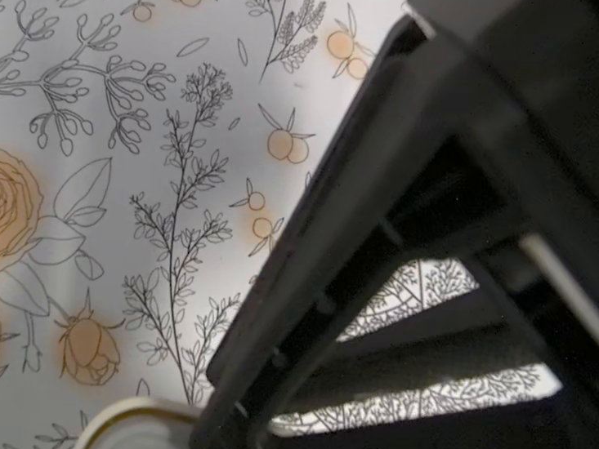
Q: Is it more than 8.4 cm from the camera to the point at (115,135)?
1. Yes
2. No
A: 1.
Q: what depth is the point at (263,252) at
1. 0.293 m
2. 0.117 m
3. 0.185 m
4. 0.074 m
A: 3.
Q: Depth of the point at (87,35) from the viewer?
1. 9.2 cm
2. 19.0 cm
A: 2.
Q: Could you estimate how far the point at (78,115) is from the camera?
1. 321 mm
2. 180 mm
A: 2.
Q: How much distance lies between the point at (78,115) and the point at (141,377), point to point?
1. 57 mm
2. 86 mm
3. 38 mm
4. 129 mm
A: 2.
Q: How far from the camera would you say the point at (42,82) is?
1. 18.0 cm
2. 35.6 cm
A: 1.
